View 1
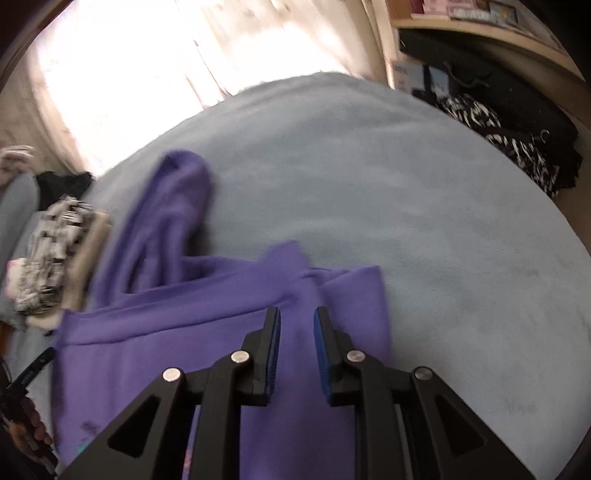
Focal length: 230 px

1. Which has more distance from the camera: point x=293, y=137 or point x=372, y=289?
point x=293, y=137
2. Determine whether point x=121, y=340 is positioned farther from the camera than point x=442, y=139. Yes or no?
no
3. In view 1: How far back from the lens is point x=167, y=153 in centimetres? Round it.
35 cm
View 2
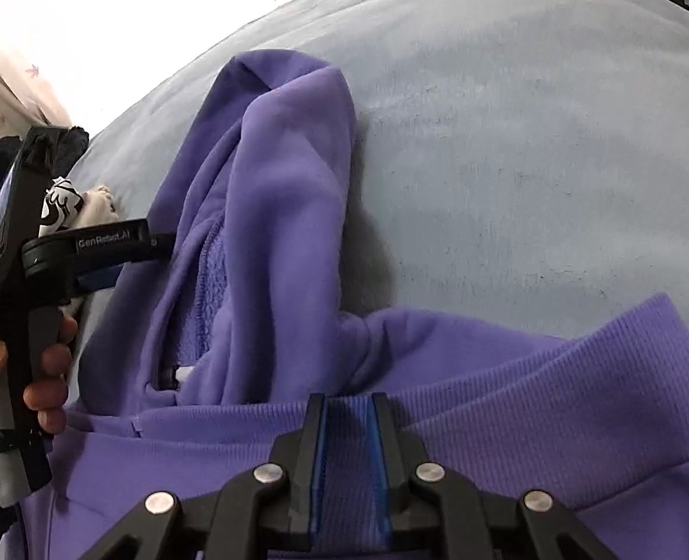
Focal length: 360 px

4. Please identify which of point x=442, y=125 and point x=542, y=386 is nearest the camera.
point x=542, y=386
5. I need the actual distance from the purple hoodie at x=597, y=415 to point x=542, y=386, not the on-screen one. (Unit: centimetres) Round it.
2 cm
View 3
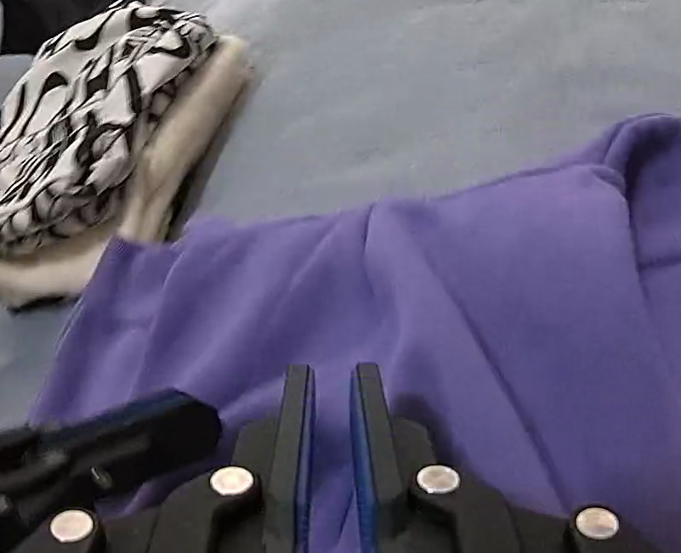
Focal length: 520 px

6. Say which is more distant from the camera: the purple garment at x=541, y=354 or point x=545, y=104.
point x=545, y=104
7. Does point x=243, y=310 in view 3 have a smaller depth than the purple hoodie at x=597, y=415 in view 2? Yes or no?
no
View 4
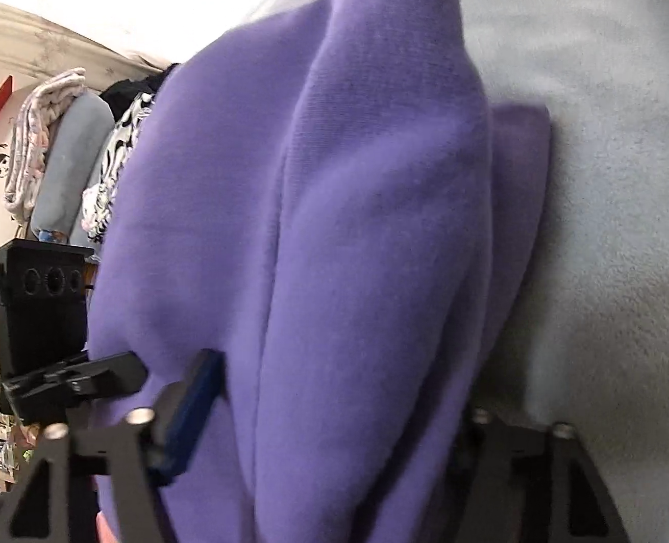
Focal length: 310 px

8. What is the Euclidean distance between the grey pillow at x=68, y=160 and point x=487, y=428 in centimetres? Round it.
126 cm
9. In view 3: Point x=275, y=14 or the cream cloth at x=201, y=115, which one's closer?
the cream cloth at x=201, y=115
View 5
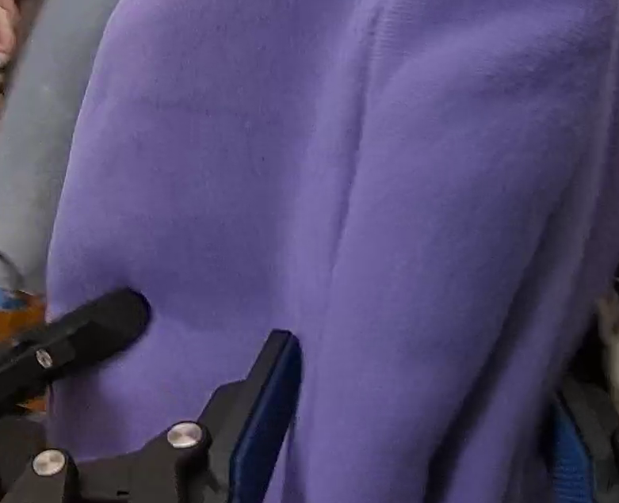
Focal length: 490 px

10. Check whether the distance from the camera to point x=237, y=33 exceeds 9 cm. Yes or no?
yes
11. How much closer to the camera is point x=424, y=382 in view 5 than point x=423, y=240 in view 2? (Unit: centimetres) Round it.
8 cm
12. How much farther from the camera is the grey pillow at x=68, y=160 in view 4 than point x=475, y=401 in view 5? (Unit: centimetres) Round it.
66 cm
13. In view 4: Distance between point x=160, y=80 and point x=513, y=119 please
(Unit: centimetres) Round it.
152 cm
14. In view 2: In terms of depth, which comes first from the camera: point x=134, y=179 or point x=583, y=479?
point x=583, y=479
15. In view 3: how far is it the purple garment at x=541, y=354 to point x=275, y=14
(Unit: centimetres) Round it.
53 cm
